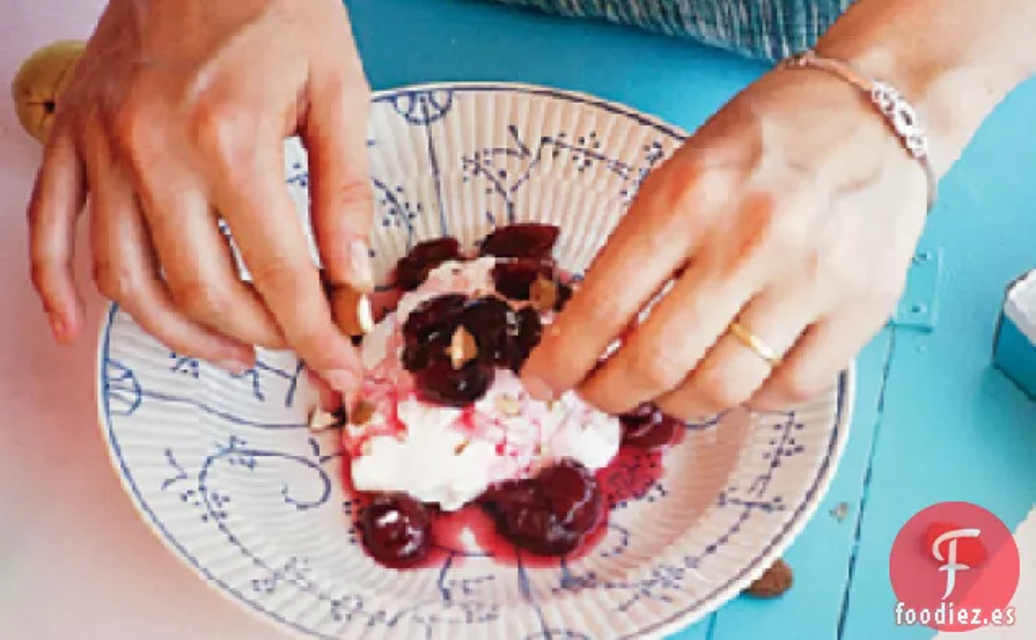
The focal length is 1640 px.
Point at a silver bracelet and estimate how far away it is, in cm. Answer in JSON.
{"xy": [885, 106], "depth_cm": 46.5}
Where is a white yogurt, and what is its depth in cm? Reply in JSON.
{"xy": [463, 433], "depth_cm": 53.8}
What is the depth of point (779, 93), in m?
0.46
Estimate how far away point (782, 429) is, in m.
0.52
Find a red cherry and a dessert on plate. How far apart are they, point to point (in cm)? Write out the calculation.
Red cherry: at (522, 241), depth ≈ 58.6 cm
Dessert on plate: at (478, 406), depth ≈ 53.9 cm
Offset in the image plane ≈ 5.8 cm
Depth offset = 58.6 − 53.9 = 4.7 cm
Distance = √(offset in the image plane² + depth offset²) = √(5.8² + 4.7²) = 7.5 cm
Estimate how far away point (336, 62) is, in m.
0.48
